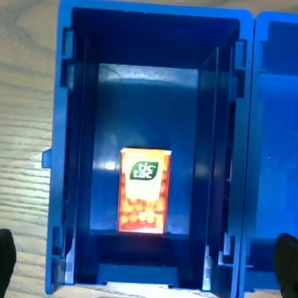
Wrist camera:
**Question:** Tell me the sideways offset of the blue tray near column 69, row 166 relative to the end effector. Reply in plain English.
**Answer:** It's 40 mm to the left.

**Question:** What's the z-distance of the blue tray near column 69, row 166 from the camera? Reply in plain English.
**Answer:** About 141 mm.

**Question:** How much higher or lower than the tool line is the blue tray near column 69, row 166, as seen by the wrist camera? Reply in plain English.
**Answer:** 4 mm up relative to the gripper axis.

